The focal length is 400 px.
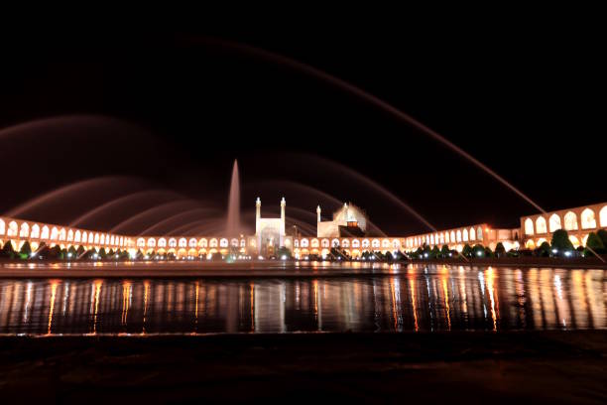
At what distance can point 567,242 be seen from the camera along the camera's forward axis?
42531 millimetres

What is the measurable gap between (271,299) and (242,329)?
3.56 m

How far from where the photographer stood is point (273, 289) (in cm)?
1130

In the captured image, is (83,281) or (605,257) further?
(605,257)

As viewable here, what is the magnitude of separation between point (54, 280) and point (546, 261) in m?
37.0

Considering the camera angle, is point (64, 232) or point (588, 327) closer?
point (588, 327)

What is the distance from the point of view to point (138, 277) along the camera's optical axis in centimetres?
1611

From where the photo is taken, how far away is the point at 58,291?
34.3ft

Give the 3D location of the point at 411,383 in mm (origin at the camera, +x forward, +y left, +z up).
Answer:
(2867, -776, -1305)

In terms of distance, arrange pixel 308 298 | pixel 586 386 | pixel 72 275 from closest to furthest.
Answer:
pixel 586 386
pixel 308 298
pixel 72 275

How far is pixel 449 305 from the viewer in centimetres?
782

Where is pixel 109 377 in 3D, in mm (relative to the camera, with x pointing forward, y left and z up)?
(3070, 1497, -1351)

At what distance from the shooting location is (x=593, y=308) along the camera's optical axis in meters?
7.15

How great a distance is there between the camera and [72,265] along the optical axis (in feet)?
101

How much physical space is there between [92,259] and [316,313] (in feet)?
200

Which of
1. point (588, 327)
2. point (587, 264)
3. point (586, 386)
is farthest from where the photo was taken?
point (587, 264)

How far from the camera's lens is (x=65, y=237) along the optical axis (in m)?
73.1

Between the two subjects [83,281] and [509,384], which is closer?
[509,384]

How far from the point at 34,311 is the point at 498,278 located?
16.4 metres

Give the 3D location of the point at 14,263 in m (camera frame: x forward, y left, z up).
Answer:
(37.34, 27.14, -5.73)

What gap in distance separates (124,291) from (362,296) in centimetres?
619

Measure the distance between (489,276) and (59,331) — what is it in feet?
59.2

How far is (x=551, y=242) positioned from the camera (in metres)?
44.6
